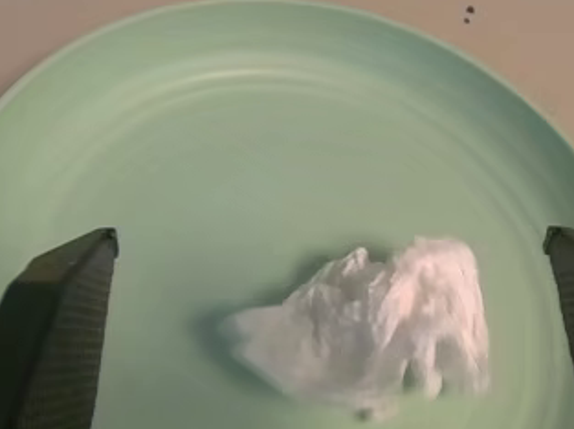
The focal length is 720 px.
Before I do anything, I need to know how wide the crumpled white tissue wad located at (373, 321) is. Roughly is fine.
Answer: Around 5 cm.
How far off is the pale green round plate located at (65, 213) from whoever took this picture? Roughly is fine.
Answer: Around 20 cm.
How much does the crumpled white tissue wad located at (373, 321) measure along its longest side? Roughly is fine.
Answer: Around 7 cm.
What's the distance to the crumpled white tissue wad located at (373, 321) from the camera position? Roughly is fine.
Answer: Around 19 cm.
